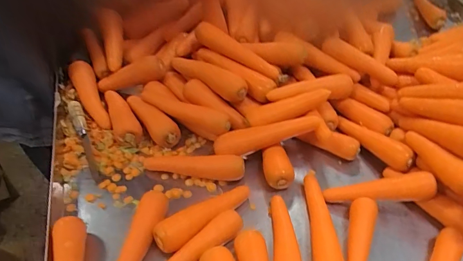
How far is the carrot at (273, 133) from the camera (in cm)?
68.5
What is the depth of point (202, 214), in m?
0.583
